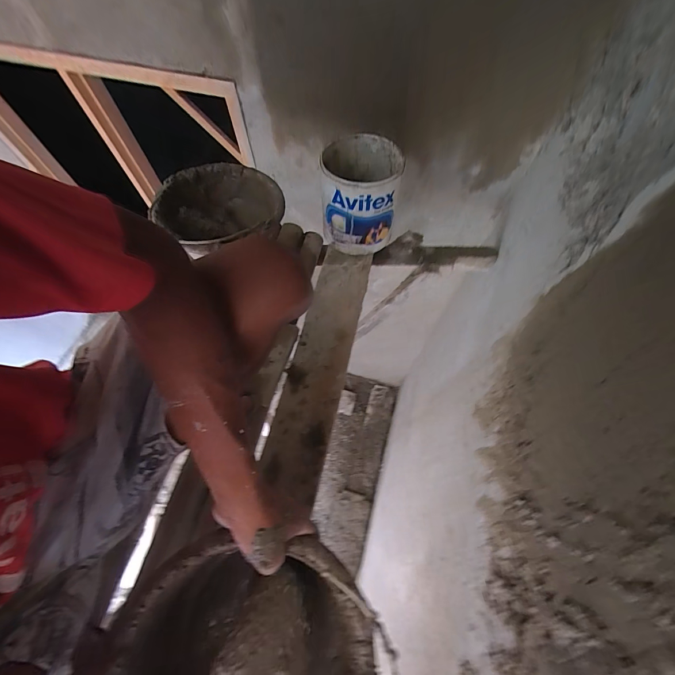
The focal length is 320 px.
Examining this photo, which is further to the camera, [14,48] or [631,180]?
[14,48]

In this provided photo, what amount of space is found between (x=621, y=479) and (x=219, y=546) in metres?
0.405

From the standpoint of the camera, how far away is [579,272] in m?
0.467

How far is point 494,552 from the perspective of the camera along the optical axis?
49.7 centimetres

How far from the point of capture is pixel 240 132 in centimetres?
106.0

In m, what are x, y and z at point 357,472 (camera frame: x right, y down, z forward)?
(0.155, 1.025, 2.427)

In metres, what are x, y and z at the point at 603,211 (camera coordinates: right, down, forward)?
(0.386, -0.182, 0.464)

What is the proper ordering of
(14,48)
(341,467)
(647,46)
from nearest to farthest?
(647,46)
(14,48)
(341,467)

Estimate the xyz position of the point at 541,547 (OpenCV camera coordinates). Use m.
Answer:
(0.247, 0.253, 0.387)

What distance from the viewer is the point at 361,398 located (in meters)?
2.696

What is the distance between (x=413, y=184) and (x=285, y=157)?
0.425m

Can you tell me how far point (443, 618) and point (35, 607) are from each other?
668mm

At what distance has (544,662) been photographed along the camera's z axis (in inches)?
13.22

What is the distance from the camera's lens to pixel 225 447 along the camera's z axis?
0.280 m

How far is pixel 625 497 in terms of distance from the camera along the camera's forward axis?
0.294m

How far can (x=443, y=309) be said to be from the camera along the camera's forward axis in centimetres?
140.4

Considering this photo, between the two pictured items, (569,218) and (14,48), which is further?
(14,48)

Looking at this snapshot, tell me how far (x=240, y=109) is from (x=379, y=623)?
3.927 ft

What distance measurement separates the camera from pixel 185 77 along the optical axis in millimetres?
939

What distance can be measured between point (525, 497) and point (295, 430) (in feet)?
1.214

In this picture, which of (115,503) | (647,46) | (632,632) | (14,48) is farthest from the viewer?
(14,48)

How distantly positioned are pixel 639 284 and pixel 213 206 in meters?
0.763

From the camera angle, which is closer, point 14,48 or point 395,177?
point 395,177
